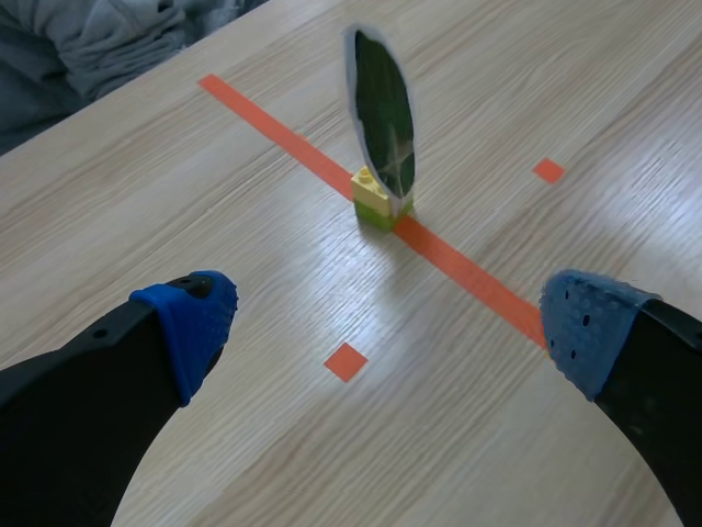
depth of the leaf card seen at (383, 111)
[inches] Digits only.
9.6
From this vantage point, how far off is the surface at (468, 493) (inches)? Digits only.
9.2
From the camera, how far is the surface at (207, 21) (inches)? Digits only.
21.7
Of the surface at (120, 19) and the surface at (66, 368), is the latter farther from the camera? Answer yes or no.
no
How far do you reckon the leaf card seen at (383, 111) is from the surface at (66, 368) (inches)? Digits only.
8.5
What's the distance to the surface at (117, 419) from the camera position (inches)? Digits only.
3.1
I want to know how far the surface at (240, 134) is from the camera. [inches] Digits only.
15.6
